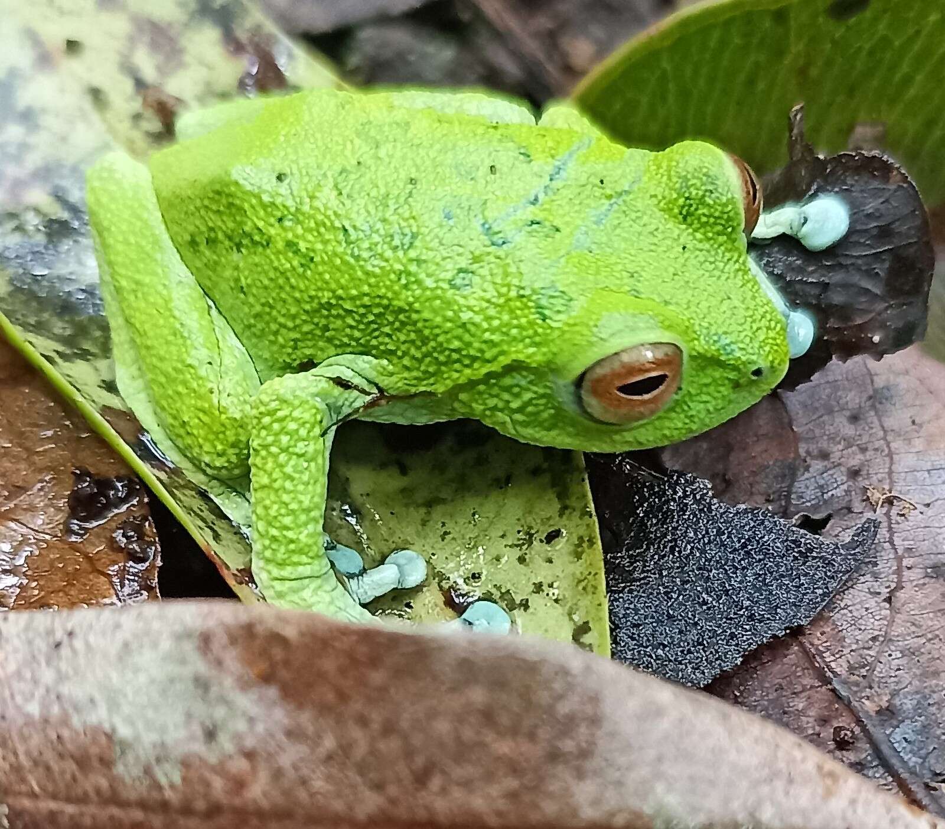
(1) Less than 8 inches between the lens and the blackened leaf fragment at pixel (705, 571)?
Solution: yes
(2) Less than 6 inches between the lens and the point at (546, 536)?
Solution: yes
(3) Less than 10 inches between the lens and the point at (490, 498)?
Solution: yes
(4) Less than 6 inches between the lens and the point at (545, 681)?
Solution: yes
(5) Less than 2 inches between the lens and the point at (535, 479)?
Solution: no
(6) Estimate how far the point at (546, 536) lies from the blackened leaf fragment at pixel (705, 571) in the physical scene.
Solution: ~0.5 inches
(7) Distance of the point at (545, 681) relative to the point at (490, 498)?
Solution: ~1.1 inches
